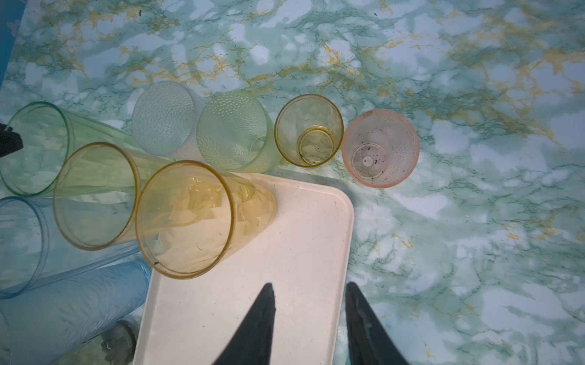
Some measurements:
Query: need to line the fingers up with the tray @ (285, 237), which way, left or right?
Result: The tray @ (285, 237)? left.
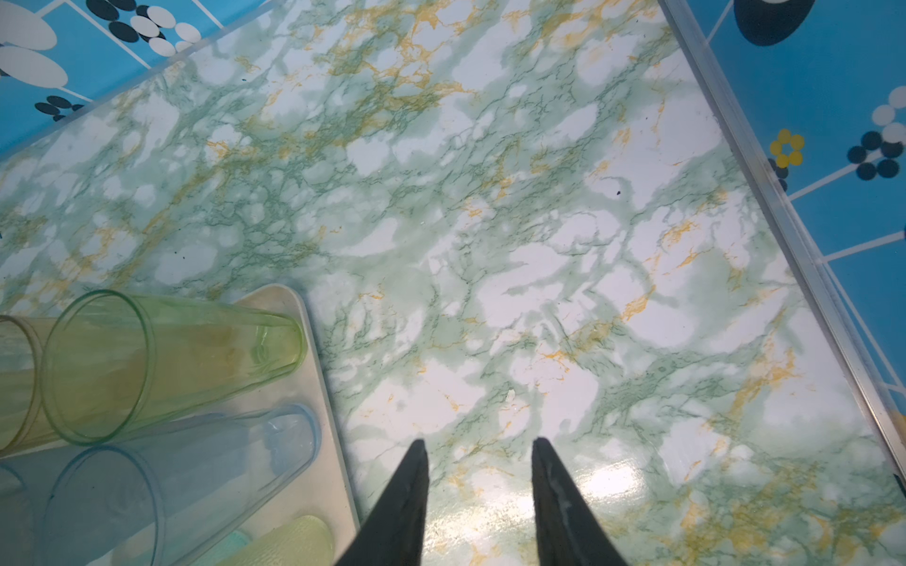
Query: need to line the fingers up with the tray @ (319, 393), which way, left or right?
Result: The tray @ (319, 393)? left.
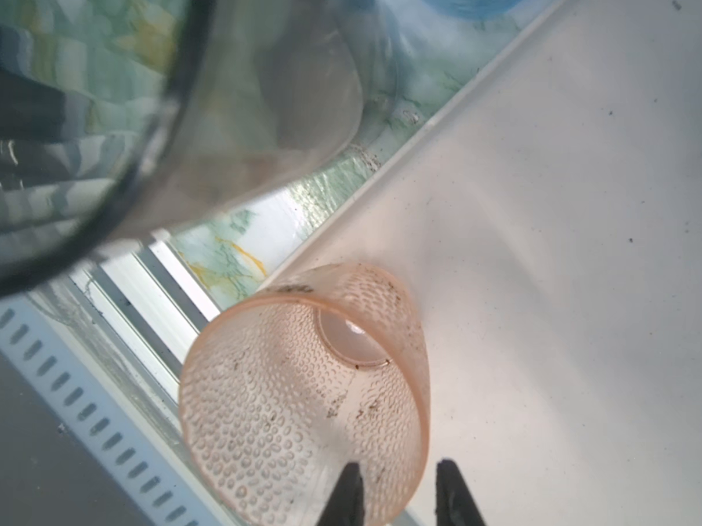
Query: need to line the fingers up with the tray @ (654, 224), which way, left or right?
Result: The tray @ (654, 224)? right.
